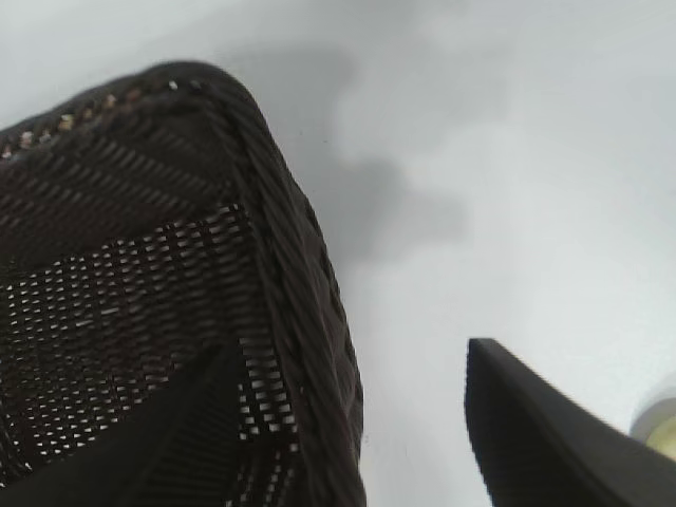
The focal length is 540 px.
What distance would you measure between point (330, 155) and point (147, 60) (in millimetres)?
155

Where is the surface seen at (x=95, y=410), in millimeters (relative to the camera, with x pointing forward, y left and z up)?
(314, 142, -95)

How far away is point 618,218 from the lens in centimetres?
29.1

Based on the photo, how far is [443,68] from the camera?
12.84 inches

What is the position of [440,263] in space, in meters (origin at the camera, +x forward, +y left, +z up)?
(0.316, -0.056, -0.012)

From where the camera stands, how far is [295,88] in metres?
0.352

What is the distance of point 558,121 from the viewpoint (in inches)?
12.01

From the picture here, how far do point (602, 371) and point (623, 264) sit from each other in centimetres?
5.7

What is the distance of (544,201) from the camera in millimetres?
303

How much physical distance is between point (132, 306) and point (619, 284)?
0.267 metres

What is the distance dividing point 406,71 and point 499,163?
0.080 meters

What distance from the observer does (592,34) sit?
30.5 centimetres

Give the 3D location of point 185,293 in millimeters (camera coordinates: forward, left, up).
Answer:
(307, 90, -28)

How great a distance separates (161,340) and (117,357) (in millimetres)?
29

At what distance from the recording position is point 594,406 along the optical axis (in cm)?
28.5

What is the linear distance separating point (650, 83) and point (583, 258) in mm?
99

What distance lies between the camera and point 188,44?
377 millimetres

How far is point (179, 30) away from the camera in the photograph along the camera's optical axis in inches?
14.96
